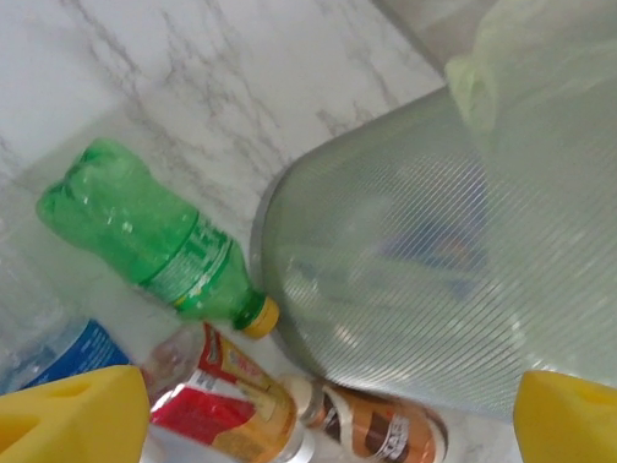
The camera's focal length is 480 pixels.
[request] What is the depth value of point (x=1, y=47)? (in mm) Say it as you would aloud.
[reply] Two hundred eighty-six millimetres
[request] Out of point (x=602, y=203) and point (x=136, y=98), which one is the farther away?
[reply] Point (x=136, y=98)
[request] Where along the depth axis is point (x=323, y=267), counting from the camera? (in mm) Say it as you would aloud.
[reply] Three hundred eight millimetres
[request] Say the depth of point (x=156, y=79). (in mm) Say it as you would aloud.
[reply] Three hundred forty-seven millimetres
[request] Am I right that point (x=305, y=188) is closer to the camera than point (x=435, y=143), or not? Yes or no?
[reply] No
